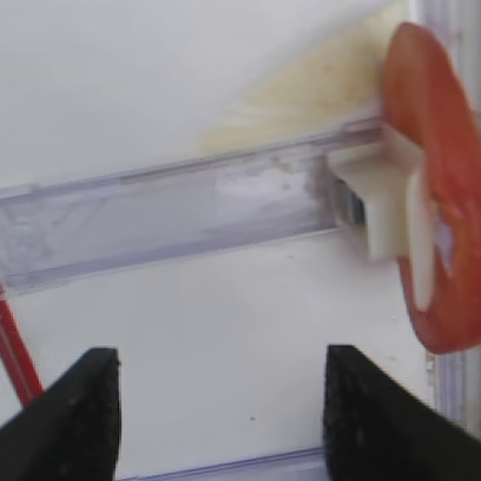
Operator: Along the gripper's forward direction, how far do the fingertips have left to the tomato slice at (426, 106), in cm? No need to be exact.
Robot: 4 cm
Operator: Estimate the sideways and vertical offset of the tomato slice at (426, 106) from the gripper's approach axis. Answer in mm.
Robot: Right: 49 mm, then up: 52 mm
